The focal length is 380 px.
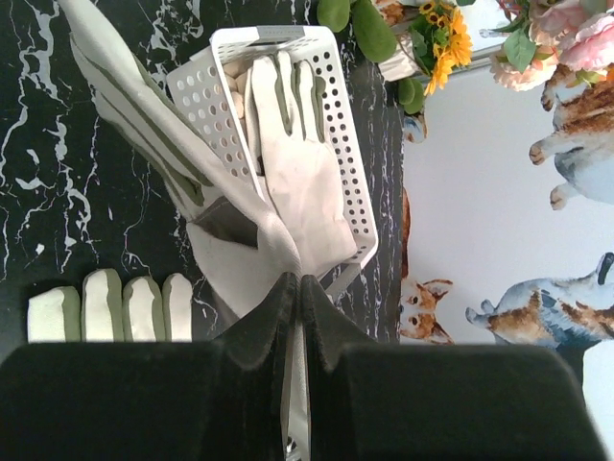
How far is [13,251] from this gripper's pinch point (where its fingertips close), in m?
0.231

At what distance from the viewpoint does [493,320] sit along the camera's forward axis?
768mm

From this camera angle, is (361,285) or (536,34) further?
(361,285)

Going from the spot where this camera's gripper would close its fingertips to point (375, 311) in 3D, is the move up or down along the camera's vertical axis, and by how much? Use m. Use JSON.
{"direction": "down", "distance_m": 0.130}

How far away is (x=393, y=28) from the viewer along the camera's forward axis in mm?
711

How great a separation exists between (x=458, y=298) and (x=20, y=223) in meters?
0.787

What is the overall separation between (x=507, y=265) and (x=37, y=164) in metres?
0.797

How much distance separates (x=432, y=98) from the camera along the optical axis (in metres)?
0.897

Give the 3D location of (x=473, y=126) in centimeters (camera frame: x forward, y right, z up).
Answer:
(83.2, 38.7, 23.9)

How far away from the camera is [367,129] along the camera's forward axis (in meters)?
0.706

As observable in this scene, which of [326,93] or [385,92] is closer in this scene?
[326,93]

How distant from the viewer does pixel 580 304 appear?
26.89 inches

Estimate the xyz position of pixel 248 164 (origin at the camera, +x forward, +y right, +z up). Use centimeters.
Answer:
(33.3, -4.5, 6.1)

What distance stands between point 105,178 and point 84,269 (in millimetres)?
77

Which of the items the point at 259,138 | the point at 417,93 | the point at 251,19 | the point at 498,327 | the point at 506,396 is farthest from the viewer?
the point at 417,93

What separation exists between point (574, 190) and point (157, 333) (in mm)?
767

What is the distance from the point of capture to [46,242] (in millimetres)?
279

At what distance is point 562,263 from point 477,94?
402 mm

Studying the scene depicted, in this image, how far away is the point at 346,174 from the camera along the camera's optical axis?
51.5cm

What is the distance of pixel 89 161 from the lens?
30.5cm

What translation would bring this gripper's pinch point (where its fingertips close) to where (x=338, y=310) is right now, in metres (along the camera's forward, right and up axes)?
(-0.047, 0.011, -0.002)

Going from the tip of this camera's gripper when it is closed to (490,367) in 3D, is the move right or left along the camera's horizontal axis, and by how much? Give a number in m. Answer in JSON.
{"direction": "right", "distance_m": 0.018}

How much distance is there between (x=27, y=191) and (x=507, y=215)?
80.4cm

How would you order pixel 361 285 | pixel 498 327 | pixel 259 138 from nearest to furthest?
pixel 259 138
pixel 361 285
pixel 498 327

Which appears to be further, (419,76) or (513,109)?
(419,76)

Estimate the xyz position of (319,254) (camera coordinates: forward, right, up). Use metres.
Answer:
(0.470, 0.025, -0.025)

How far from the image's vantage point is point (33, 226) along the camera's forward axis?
27.2 centimetres
